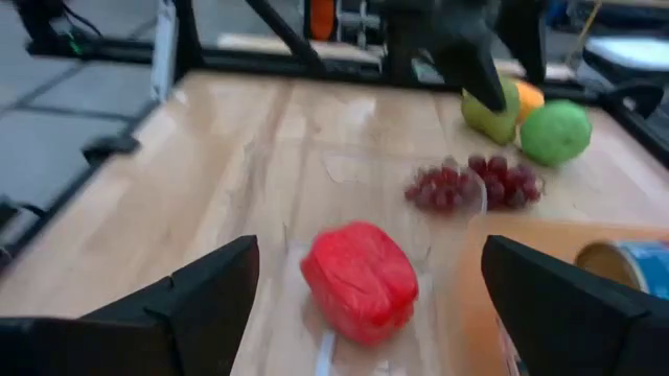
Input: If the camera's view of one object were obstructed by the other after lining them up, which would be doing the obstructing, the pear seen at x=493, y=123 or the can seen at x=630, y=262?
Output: The can.
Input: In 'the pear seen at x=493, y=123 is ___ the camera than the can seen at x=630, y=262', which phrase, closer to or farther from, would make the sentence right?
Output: Farther from.
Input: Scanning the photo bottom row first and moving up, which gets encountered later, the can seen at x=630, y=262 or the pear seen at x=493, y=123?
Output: The pear.
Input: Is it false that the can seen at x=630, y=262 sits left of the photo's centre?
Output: Yes.
